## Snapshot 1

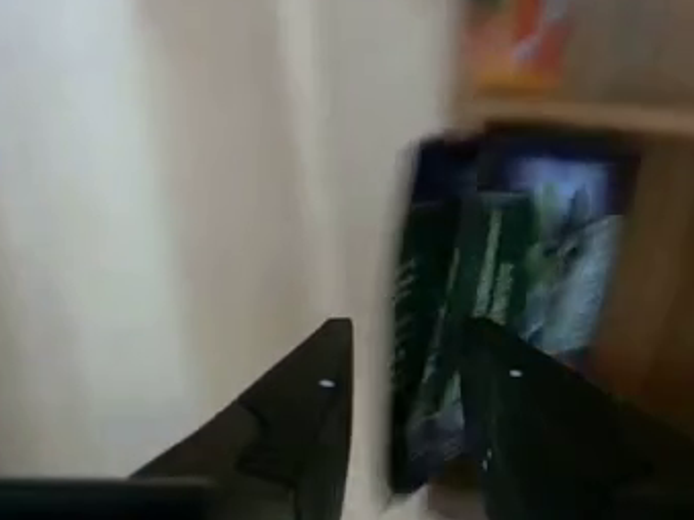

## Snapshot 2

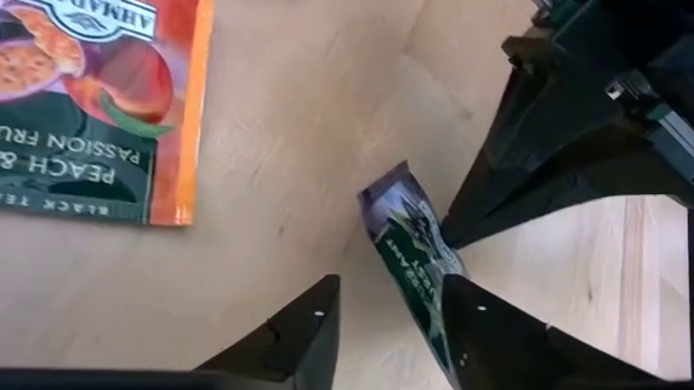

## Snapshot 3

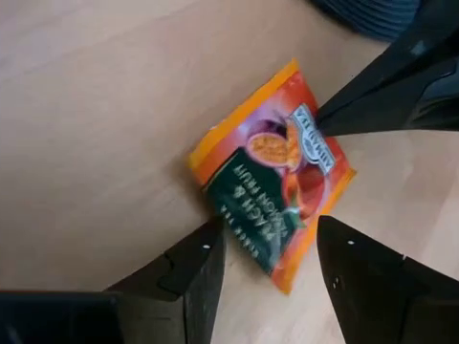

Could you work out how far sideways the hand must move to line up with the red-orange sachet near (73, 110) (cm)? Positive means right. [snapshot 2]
-8.0
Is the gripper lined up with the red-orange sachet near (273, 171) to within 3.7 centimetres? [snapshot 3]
yes
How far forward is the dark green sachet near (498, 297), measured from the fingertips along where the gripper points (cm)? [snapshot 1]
1.8
